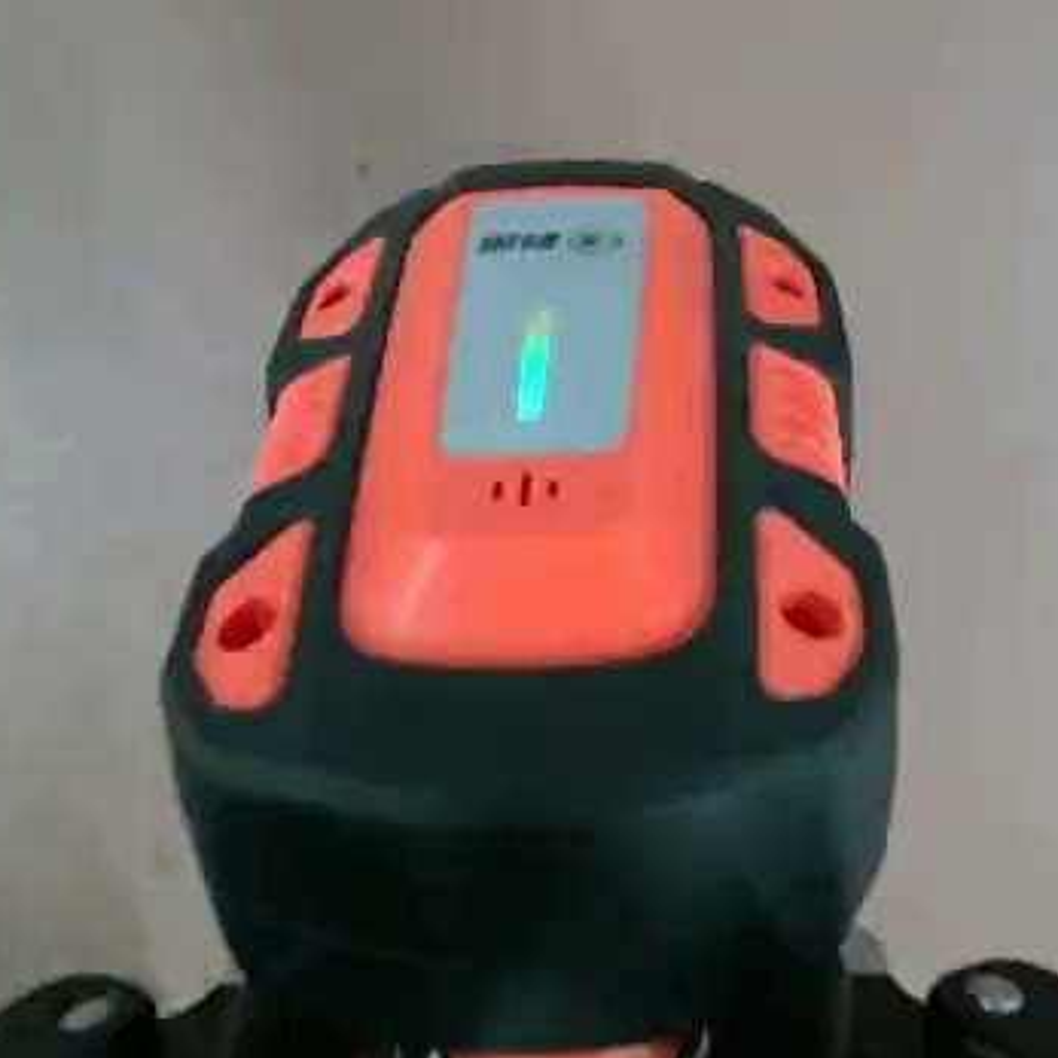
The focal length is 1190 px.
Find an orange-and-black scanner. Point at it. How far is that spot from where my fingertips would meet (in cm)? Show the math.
Where the fingertips would meet: at (582, 852), depth ≈ 15.6 cm
Orange-and-black scanner: at (532, 669), depth ≈ 10.0 cm
Forward = object depth - fingertip depth = 10.0 - 15.6 = -5.6 cm
Right of the fingertips ≈ -0.1 cm
Down from the fingertips ≈ -3.5 cm
Distance = sqrt(forward^2 + right^2 + down^2) = sqrt((-5.6)^2 + (-0.1)^2 + (-3.5)^2) = 6.6 cm
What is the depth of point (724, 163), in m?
0.41
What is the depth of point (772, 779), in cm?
9.5
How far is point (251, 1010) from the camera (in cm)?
10.2
